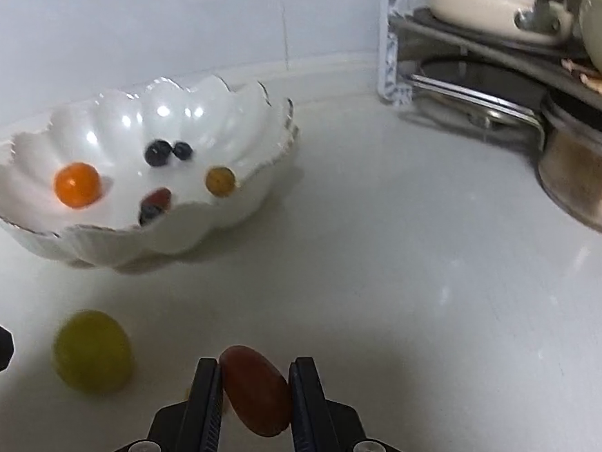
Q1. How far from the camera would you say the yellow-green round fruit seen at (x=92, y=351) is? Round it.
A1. about 0.21 meters

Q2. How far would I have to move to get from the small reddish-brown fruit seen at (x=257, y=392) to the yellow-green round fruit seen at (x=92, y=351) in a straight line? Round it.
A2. about 0.13 meters

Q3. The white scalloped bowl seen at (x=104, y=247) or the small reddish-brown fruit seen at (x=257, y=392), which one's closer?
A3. the small reddish-brown fruit

